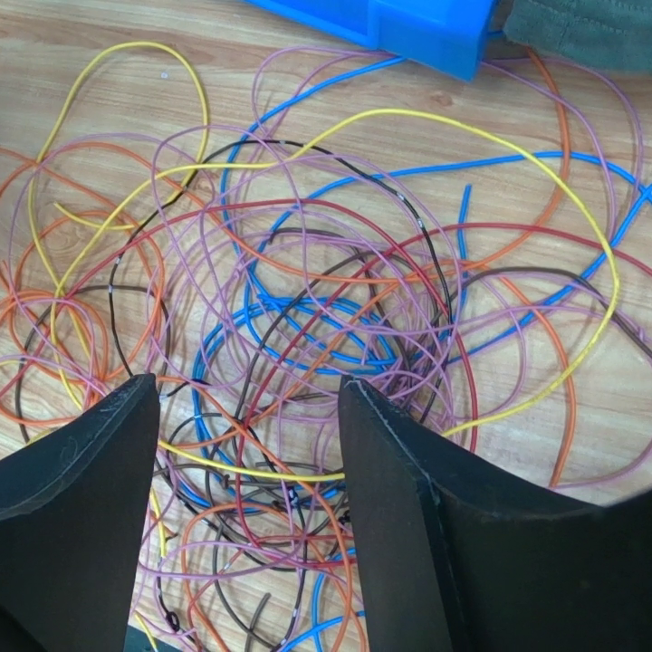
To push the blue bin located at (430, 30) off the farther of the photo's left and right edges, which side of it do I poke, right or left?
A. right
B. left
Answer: A. right
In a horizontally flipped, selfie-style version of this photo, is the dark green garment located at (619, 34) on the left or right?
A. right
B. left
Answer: B. left
